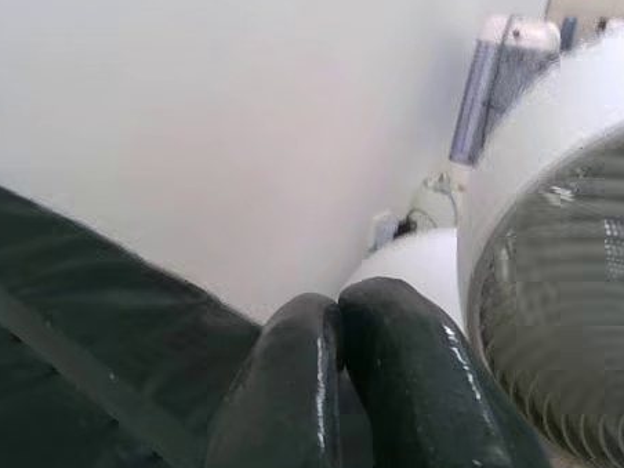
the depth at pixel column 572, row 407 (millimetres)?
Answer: ~280 mm
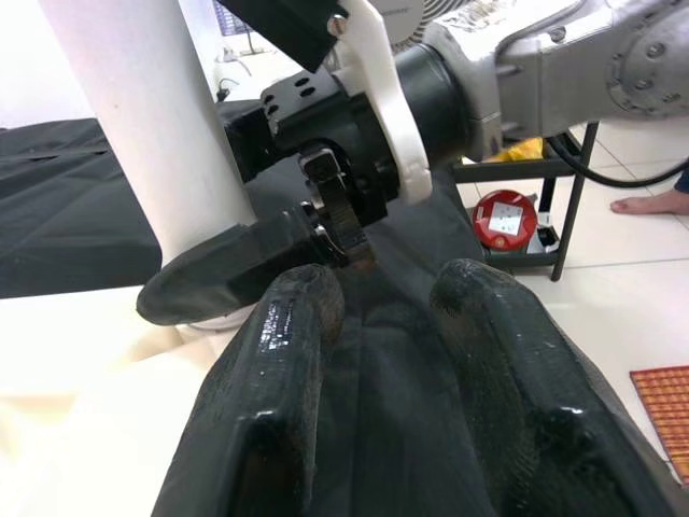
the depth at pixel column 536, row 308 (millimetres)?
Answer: ~70 mm
